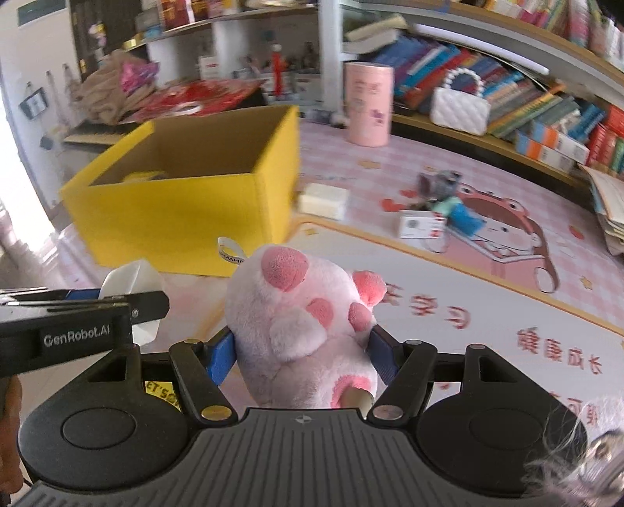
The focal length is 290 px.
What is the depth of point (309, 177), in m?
0.443
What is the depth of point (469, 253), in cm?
31.2
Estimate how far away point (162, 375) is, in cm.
7.9
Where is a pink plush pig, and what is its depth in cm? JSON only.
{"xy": [300, 317], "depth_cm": 10.9}
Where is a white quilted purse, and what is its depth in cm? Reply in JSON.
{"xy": [456, 110], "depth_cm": 48.9}
